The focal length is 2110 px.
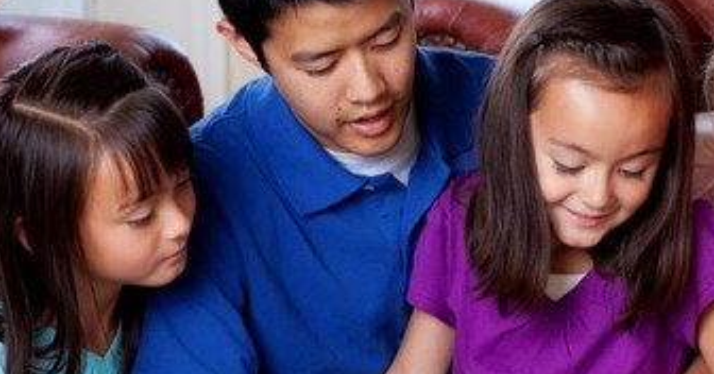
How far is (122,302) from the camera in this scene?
199 centimetres

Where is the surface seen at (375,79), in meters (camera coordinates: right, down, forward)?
(0.02, -0.09, 1.87)

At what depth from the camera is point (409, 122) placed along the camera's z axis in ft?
6.59

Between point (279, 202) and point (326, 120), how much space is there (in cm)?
11

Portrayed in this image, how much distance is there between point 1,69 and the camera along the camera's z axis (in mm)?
2729

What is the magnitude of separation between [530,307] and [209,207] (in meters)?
0.32

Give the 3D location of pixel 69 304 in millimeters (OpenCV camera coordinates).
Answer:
(-252, 104, 1875)

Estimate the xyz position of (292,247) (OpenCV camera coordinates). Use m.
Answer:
(-0.06, 0.06, 1.97)

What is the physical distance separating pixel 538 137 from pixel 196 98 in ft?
3.33

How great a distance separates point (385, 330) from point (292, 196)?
15 cm

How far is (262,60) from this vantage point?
1961 mm

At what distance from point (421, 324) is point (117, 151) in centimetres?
32

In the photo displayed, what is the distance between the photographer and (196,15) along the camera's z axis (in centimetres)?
477

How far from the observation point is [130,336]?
1965 mm

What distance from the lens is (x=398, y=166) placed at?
199 centimetres

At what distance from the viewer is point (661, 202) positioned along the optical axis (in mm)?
1843

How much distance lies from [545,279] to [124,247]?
365mm

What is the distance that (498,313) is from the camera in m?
1.88
